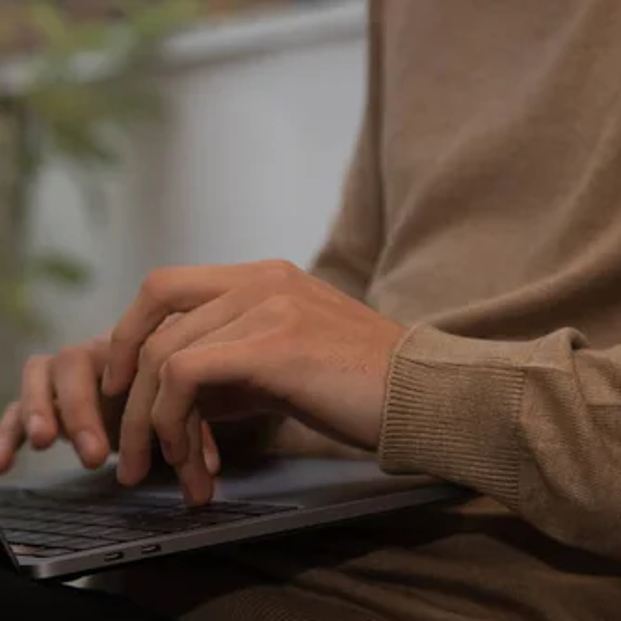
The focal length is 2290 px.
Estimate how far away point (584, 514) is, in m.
1.05
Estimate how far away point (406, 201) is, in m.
1.34
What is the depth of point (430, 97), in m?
1.36
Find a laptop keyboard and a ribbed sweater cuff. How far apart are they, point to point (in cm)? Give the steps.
Laptop keyboard: pixel (105, 521), depth ≈ 111.0 cm
Ribbed sweater cuff: pixel (456, 409), depth ≈ 106.9 cm
Gap in the image plane ≈ 17.3 cm
Depth gap = 111.0 - 106.9 = 4.1 cm
Straight-line distance = sqrt(gap in the image plane^2 + depth gap^2) = sqrt(17.3^2 + 4.1^2) = 17.8 cm
